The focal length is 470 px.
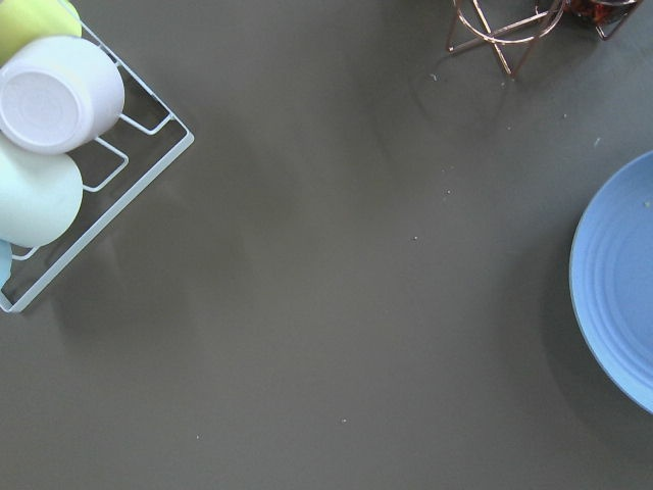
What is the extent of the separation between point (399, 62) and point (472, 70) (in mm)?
66

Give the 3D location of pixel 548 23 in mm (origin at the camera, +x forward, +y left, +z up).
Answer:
(425, -199, 201)

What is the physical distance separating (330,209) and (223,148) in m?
0.116

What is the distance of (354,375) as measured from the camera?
0.397m

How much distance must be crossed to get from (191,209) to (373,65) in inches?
8.41

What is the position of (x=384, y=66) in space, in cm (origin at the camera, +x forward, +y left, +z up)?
(43.6, -5.3, 16.6)

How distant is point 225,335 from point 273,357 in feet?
0.153

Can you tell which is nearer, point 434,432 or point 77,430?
point 434,432

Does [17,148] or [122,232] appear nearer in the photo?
[17,148]

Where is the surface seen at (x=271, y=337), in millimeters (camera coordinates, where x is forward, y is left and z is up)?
(409, 47, -77)

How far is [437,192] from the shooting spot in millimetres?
413

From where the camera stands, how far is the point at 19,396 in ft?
1.390

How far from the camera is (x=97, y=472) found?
40.6 centimetres

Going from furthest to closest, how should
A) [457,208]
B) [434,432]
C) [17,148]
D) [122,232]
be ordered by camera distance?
[122,232]
[457,208]
[434,432]
[17,148]

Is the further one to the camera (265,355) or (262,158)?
(262,158)

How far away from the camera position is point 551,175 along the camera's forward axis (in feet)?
1.334

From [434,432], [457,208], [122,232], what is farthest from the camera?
[122,232]

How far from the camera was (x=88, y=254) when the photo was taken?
0.438 m

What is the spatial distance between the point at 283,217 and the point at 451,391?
205 mm

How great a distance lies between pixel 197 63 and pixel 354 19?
6.11 inches

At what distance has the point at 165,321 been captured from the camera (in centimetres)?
42.1

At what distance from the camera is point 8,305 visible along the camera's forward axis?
434 mm

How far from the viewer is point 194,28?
462 mm
